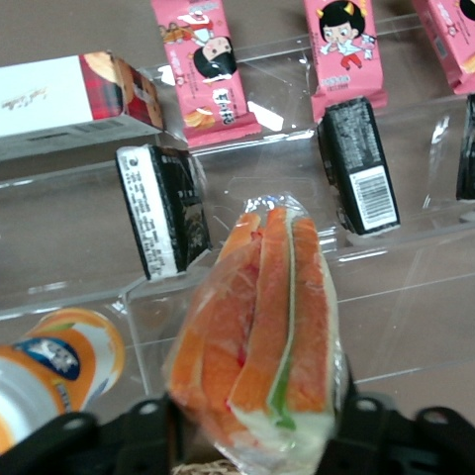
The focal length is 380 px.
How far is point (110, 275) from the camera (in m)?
0.35
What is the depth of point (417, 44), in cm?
34.2
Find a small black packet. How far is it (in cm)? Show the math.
Location: (158, 175)
Edges: (152, 145), (182, 270)
Size in the image = sqrt((182 - 152)^2 + (270 - 145)^2) = 129 px
True size: about 7.0 cm
Depth = focal length * true size / size in the image = 380 * 7.0 / 129 = 20.6 cm
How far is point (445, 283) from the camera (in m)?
0.22
